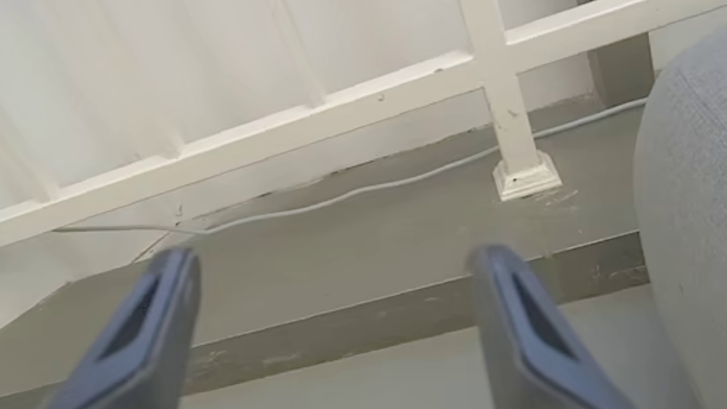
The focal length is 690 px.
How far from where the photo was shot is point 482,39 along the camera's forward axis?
761 mm

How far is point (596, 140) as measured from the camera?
89.1 centimetres

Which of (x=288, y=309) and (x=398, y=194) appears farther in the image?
(x=398, y=194)

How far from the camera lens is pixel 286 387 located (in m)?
0.82

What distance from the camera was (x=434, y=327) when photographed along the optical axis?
79.9 centimetres

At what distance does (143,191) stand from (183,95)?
0.26 meters

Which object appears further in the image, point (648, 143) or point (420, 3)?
point (420, 3)

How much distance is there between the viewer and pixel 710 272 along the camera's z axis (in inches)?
15.61

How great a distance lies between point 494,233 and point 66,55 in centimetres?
71.0

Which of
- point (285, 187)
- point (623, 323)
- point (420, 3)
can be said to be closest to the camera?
point (623, 323)

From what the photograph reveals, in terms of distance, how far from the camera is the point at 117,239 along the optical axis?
1.10 meters

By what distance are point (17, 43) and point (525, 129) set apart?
30.44 inches

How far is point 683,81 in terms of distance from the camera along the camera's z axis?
46.6cm

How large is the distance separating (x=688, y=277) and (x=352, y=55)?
69.3cm

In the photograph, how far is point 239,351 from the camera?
82.8cm

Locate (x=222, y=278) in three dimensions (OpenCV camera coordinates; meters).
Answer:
(-0.197, 0.104, 0.939)

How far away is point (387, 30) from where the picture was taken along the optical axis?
101.6 cm

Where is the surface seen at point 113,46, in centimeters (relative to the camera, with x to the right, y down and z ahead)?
(-28.9, -18.3, 77.1)

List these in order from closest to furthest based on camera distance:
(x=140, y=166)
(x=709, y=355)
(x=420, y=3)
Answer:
(x=709, y=355)
(x=140, y=166)
(x=420, y=3)

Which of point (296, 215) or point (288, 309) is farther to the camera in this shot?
point (296, 215)

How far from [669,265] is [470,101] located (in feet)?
2.00

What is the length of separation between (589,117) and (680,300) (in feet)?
1.66

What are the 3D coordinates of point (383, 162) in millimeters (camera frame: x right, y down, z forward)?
(29, -64, 1056)
